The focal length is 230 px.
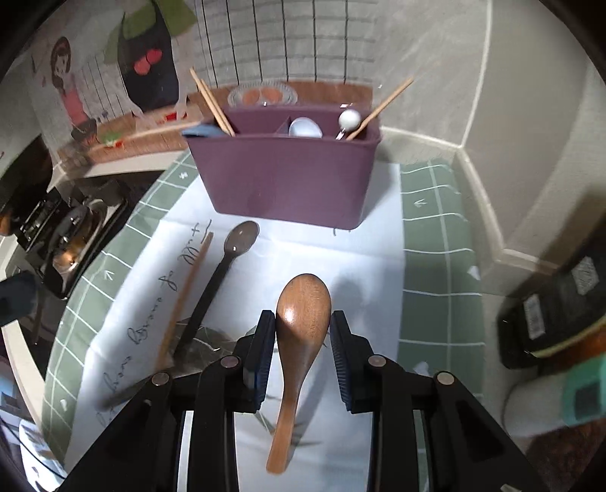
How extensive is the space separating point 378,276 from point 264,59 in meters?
0.32

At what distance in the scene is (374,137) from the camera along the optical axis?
169mm

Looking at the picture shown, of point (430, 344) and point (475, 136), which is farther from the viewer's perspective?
point (475, 136)

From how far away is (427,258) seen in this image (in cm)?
21.3

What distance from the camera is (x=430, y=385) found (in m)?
0.06

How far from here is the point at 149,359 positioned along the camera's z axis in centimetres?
17.0

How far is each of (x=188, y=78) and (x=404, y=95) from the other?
33.9 cm

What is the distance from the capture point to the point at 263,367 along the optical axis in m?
0.08

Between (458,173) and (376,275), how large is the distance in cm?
20.1

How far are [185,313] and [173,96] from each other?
38.2 cm

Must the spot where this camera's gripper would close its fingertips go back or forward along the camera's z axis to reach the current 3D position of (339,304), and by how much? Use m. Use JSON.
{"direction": "forward", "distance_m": 0.069}

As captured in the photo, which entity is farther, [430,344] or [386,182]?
[386,182]

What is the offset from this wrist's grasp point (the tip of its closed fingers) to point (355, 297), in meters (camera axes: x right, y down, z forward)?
(0.046, -0.001, 0.071)

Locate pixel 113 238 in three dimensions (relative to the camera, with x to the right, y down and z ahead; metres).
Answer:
(-0.281, -0.028, 0.262)

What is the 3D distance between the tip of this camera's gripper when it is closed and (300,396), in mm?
74

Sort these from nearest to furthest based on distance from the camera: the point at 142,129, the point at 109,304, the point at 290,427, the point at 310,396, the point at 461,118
the point at 290,427 < the point at 310,396 < the point at 109,304 < the point at 461,118 < the point at 142,129

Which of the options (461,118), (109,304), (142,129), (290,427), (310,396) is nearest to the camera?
(290,427)

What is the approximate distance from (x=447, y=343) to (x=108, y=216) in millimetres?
477

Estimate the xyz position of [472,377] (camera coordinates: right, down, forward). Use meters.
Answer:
(0.142, 0.101, 0.136)

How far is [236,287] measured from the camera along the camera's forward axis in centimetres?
21.3

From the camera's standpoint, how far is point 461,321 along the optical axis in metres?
0.17

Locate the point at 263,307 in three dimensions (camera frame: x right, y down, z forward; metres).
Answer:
(-0.034, 0.045, 0.200)

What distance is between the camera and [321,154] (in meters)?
0.18

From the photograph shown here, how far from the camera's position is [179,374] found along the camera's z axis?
16.4 centimetres

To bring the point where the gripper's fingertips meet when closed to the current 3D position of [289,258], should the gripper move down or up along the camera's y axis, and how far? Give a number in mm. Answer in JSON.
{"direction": "up", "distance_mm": 35}

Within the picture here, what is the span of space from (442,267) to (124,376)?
13.05 inches

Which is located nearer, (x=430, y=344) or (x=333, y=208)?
(x=430, y=344)
